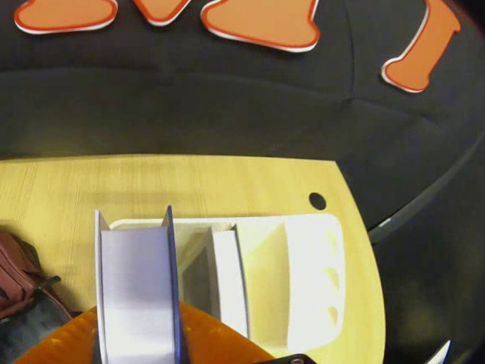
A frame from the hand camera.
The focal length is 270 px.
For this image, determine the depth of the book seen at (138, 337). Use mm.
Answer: 94 millimeters
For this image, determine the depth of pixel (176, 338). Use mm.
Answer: 98 millimeters
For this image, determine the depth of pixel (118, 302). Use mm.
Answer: 101 millimeters
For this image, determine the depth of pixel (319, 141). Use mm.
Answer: 606 millimeters
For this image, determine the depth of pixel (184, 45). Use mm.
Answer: 287 millimeters
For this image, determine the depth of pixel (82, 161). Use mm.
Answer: 514 millimeters
